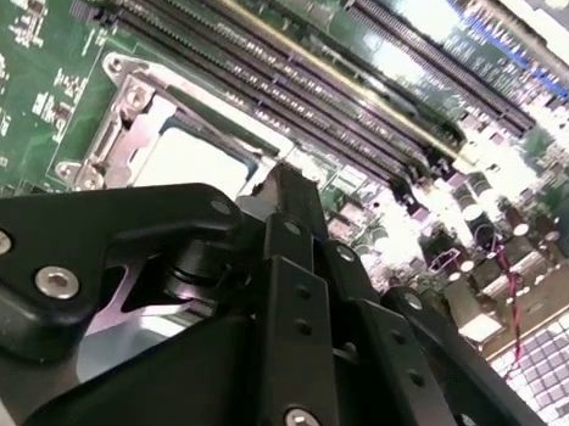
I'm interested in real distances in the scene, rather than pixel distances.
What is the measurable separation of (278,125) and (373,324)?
120mm

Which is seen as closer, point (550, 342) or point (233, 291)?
point (233, 291)

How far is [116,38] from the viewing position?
0.581ft

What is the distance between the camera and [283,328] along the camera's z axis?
8.2 centimetres

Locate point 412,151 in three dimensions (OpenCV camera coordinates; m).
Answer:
(0.053, -0.026, 0.207)

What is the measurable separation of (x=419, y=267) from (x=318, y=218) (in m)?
0.126

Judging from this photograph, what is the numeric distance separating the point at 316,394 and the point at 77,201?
5.7cm

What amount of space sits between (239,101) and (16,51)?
0.087 metres

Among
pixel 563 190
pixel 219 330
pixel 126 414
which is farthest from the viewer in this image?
pixel 563 190

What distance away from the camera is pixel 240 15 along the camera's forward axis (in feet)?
0.562

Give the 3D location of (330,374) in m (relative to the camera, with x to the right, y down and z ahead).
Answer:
(0.007, 0.026, 0.077)

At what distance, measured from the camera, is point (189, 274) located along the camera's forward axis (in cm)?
11.0

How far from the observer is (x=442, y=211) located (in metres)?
0.230

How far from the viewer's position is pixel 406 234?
0.237 metres

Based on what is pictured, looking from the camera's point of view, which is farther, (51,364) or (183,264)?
(183,264)

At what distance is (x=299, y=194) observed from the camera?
14.6 centimetres

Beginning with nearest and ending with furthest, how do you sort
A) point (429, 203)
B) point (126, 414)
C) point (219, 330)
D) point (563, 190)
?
point (126, 414) < point (219, 330) < point (429, 203) < point (563, 190)

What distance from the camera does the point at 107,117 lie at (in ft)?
0.624

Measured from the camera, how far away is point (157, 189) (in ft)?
0.358

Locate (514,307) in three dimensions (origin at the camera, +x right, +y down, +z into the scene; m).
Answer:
(0.100, 0.041, 0.216)

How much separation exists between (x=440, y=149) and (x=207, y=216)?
0.121m

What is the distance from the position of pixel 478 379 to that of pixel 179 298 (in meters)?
0.067

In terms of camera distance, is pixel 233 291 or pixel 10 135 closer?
pixel 233 291
